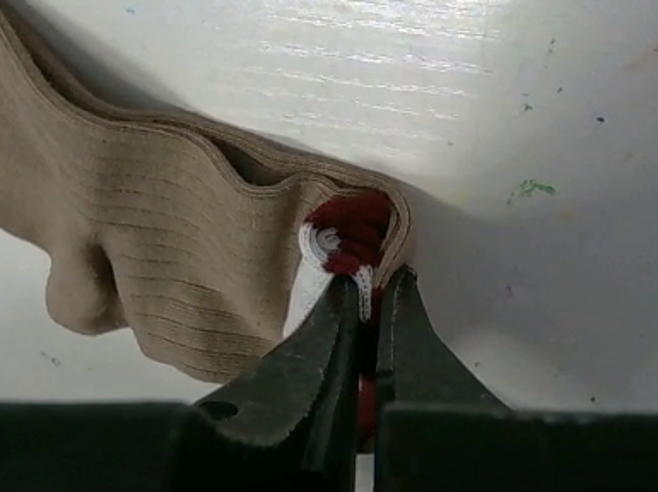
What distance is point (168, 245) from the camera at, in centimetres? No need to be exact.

roughly 18 centimetres

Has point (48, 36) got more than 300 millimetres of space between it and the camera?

no

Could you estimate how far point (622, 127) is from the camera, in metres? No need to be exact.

roughly 0.11 metres

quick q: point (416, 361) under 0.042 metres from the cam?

no

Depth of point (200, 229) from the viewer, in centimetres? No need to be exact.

roughly 17 centimetres

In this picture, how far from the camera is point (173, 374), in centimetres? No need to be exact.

roughly 25 centimetres

